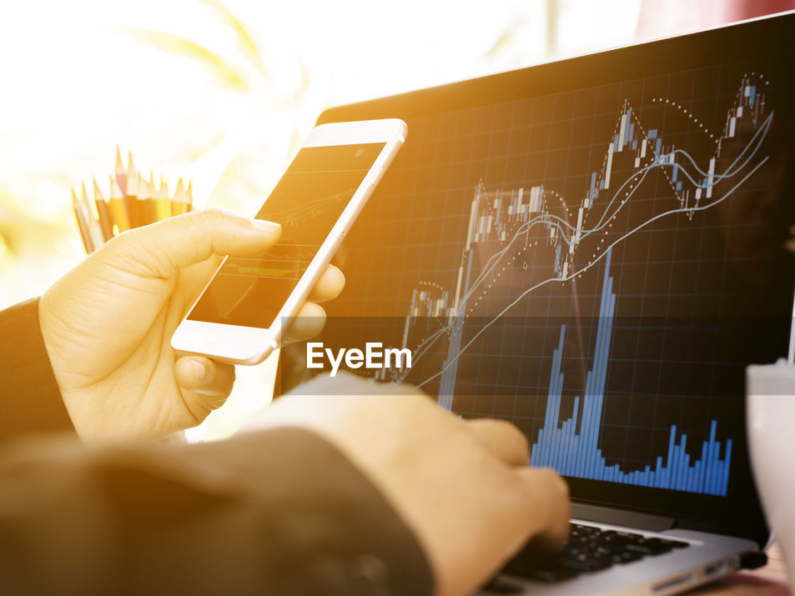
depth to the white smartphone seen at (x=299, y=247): 473 millimeters
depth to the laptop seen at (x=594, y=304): 415 millimeters
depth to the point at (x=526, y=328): 432 millimeters
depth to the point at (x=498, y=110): 466 millimeters
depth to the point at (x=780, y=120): 382 millimeters
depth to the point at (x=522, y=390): 429 millimeters
